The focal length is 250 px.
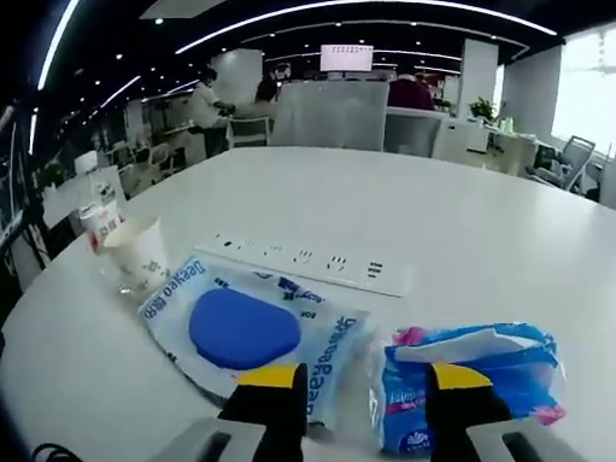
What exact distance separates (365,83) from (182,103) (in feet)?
16.483

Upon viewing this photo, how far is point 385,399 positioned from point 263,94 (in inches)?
114.68

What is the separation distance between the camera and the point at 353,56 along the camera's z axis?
2.506m

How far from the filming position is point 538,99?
252.3 cm

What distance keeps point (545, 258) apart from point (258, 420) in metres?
0.420

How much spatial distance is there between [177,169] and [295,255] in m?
4.573

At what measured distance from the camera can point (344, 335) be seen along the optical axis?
18.2 centimetres

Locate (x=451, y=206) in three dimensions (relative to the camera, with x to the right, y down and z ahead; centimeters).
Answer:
(26.0, -4.9, 41.6)

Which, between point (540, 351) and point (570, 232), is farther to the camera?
point (570, 232)

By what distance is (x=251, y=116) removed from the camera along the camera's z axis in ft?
8.313

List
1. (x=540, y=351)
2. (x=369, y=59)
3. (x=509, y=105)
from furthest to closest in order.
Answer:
1. (x=509, y=105)
2. (x=369, y=59)
3. (x=540, y=351)

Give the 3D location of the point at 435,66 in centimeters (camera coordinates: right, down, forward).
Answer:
(246.3, -360.9, 412.9)

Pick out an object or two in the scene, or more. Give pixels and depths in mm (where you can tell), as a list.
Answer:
- white power strip (303,262): 303 mm
- wet-wipe pack (496,374): 112 mm
- paper cup (136,251)
- blue tissue packet (522,376): 103 mm

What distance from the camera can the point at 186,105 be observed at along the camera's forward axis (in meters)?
4.422

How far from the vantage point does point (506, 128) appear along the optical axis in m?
2.542

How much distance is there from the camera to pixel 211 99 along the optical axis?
302.2 centimetres

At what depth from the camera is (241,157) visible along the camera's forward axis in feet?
2.813

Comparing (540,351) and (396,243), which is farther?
(396,243)
